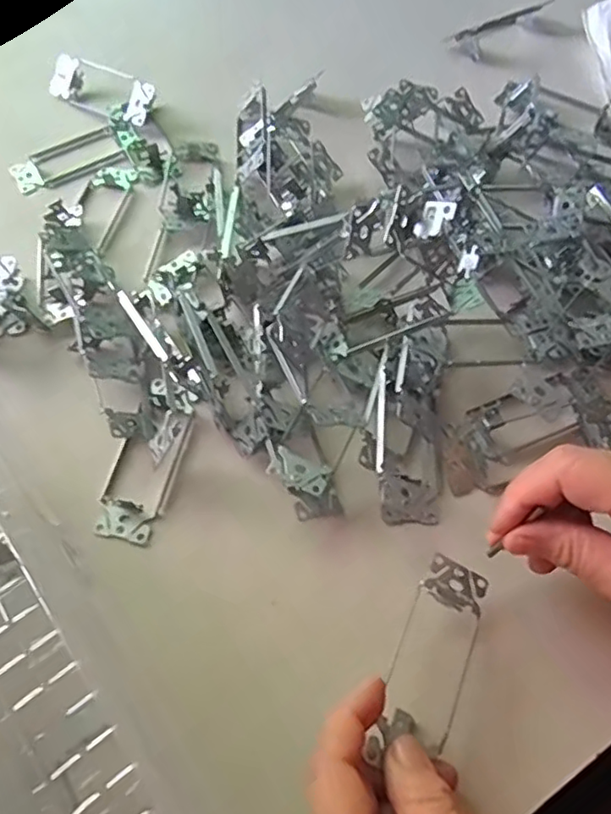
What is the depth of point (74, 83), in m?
0.531
